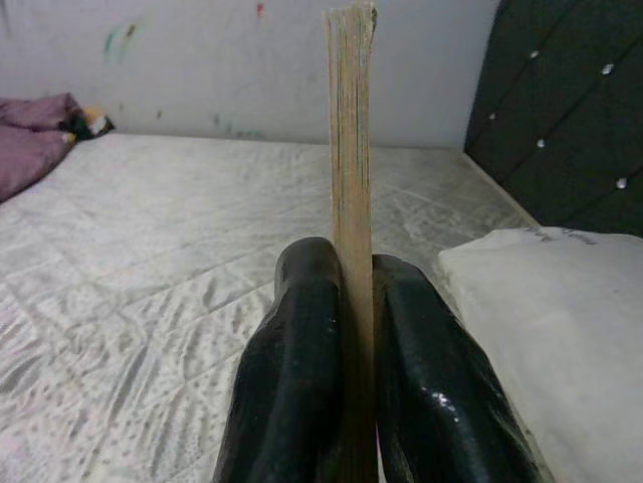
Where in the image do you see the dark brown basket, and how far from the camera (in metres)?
not in view
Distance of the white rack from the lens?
white rack not visible
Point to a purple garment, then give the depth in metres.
(29, 142), 1.123 m
